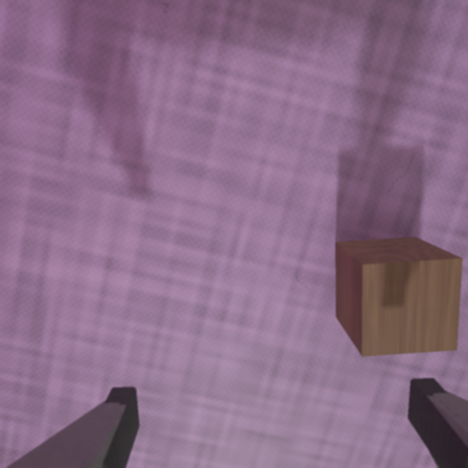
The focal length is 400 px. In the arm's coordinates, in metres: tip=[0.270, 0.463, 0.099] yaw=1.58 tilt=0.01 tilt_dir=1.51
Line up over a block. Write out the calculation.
Block: at (398, 295)
Where the gripper would land: (257, 321)
Gap right in the image ≈ 0.043 m
Gap up in the image ≈ 0.023 m
Image right, in the arm's axes = (cos(yaw), sin(yaw)) = (cos(1.58), sin(1.58)) = (-0.009, 1.000)
Image up, in the arm's axes = (-sin(yaw), cos(yaw)) = (-1.000, -0.009)
Move = gap right · image right + gap up · image up = 0.043 · (-0.009, 1.000) + 0.023 · (-1.000, -0.009) = (-0.023, 0.043) m
Goal = tip + move = (0.270, 0.463) + (-0.023, 0.043) = (0.247, 0.506) m
Length of the move = √((-0.023)² + 0.043²) = 0.049 m
Lined up already (within 0.02 m)? 0.049 ≥ 0.02, so no
